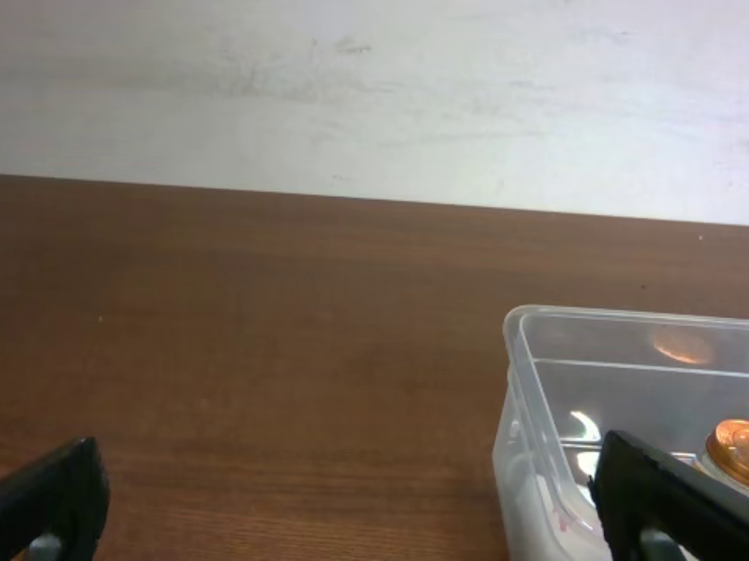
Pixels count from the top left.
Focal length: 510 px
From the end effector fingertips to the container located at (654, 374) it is 0.255 m.
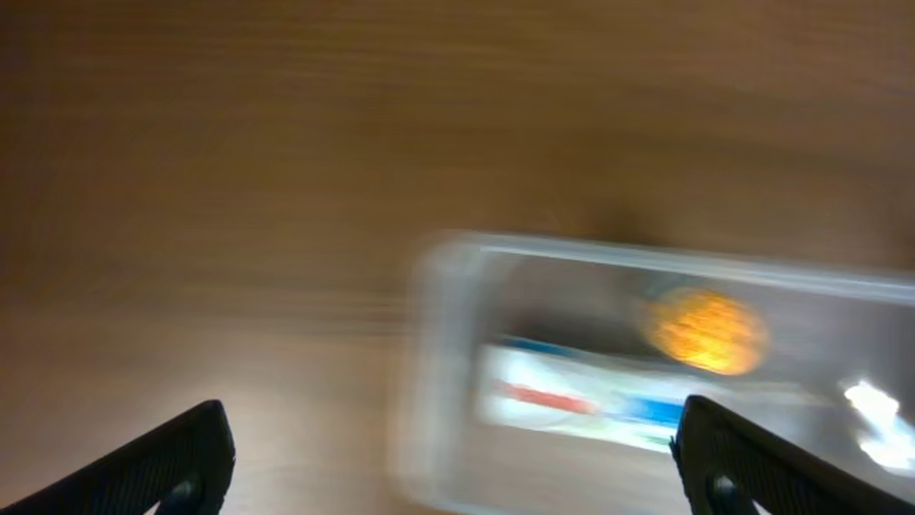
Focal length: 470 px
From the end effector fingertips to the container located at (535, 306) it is 0.212 m.
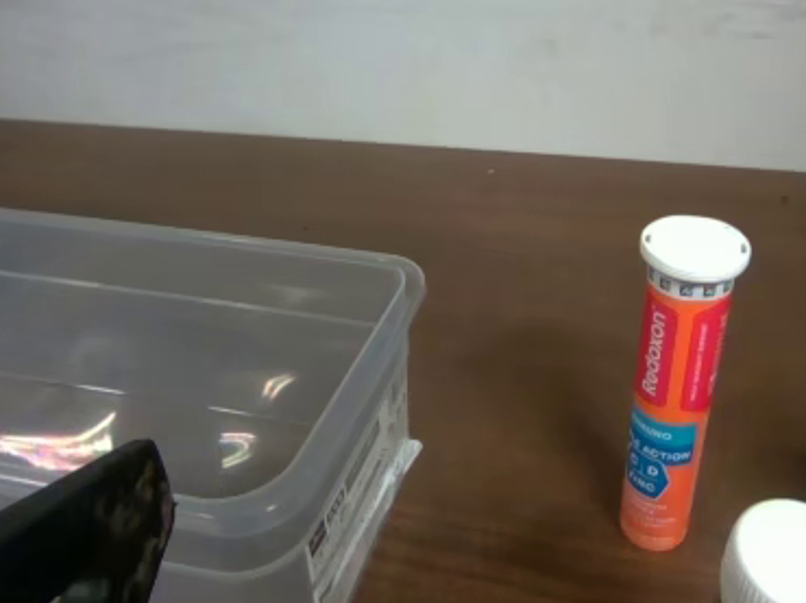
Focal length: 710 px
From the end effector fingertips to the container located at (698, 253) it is 0.139 m.
